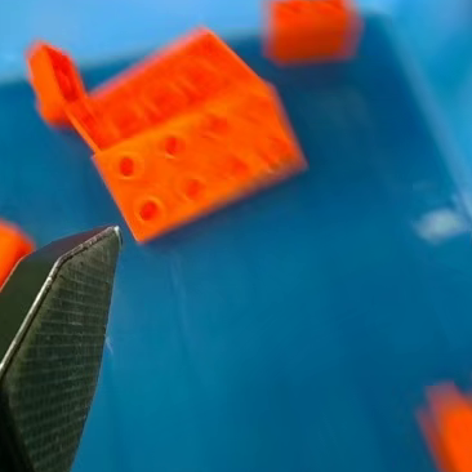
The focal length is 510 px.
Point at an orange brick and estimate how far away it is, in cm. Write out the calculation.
Location: (194, 164)
Edges: (115, 200), (286, 120)
Apparent size = √((286 - 115)² + (200 - 120)²) = 189 px
True size ≈ 6.0 cm
Depth = focal length × true size / apparent size = 510 × 6.0 / 189 = 16.2 cm
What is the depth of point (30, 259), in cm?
7.5
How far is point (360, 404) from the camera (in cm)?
13.7
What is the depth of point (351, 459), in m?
0.131
